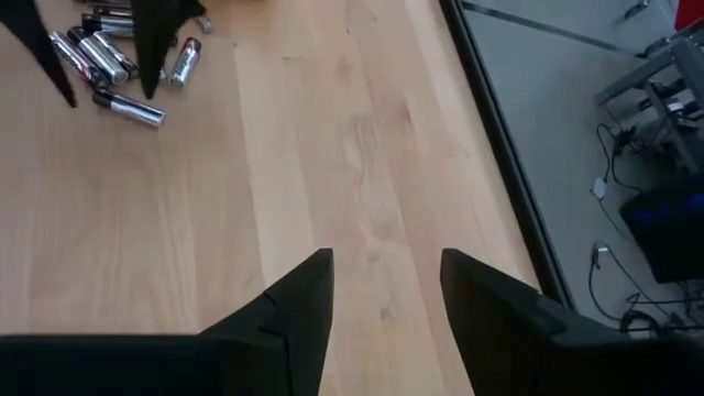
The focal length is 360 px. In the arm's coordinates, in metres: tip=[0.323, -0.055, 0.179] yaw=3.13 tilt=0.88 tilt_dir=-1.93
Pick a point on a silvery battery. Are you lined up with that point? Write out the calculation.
Silvery battery: at (103, 39)
Spot straight below the gripper: (272, 326)
Gap right in the picture ≈ -0.160 m
Gap up in the picture ≈ 0.209 m
Picture right, in the arm's axes = (cos(yaw), sin(yaw)) = (cos(3.13), sin(3.13)) = (-1.000, 0.012)
Picture up, in the arm's axes = (-sin(yaw), cos(yaw)) = (-0.012, -1.000)
Move = gap right × picture right + gap up × picture up = -0.160 × (-1.000, 0.012) + 0.209 × (-0.012, -1.000) = (0.157, -0.211) m
Goal = tip + move = (0.323, -0.055) + (0.157, -0.211) = (0.480, -0.266) m
Length of the move = √(0.157² + (-0.211)²) = 0.263 m
Lined up (within 0.02 m)? 0.263 ≥ 0.02, so no
